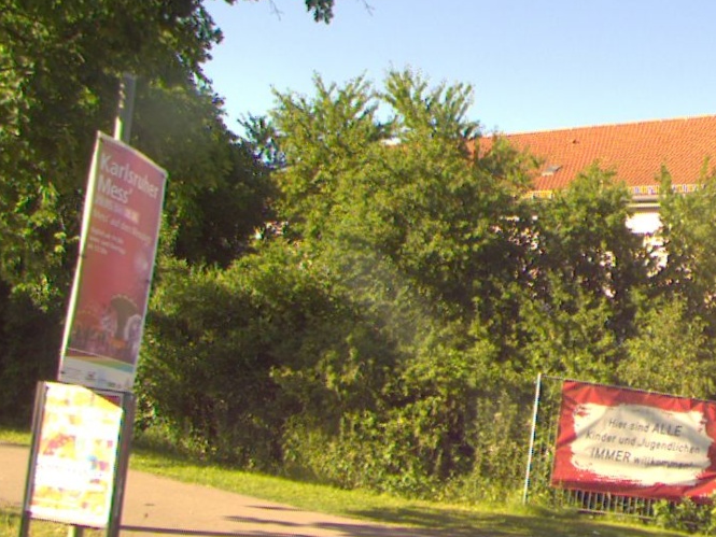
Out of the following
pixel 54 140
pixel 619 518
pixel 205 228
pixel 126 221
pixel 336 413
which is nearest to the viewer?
pixel 126 221

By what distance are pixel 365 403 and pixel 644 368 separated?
428cm

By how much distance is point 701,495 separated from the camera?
14.7 m

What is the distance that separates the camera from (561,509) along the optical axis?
14.5 meters

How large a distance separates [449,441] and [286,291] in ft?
15.9

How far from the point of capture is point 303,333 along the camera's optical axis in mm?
19856

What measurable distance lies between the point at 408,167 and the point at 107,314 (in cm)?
1118

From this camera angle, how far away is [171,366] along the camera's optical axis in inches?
780

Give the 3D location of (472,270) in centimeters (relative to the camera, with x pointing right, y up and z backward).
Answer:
(198, 0, -1895)

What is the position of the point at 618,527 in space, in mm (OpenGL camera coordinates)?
(3507, -3397, -14099)

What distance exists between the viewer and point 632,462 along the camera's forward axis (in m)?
14.7

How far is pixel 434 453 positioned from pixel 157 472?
3.80 m

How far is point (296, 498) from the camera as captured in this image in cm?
1412

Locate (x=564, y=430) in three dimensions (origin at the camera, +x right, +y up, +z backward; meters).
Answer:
(2.86, -2.17, -14.79)

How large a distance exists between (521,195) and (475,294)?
8.01 feet

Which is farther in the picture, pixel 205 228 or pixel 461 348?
pixel 205 228

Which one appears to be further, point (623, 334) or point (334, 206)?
point (334, 206)

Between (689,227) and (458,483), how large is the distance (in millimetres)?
7991

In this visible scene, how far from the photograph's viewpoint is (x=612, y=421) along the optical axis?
14815mm

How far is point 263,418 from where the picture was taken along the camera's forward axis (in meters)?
18.7

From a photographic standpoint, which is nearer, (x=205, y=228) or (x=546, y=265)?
(x=546, y=265)

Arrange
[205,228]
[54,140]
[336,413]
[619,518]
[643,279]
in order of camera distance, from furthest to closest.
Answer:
1. [205,228]
2. [643,279]
3. [336,413]
4. [619,518]
5. [54,140]

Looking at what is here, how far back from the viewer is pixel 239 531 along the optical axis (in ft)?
35.4
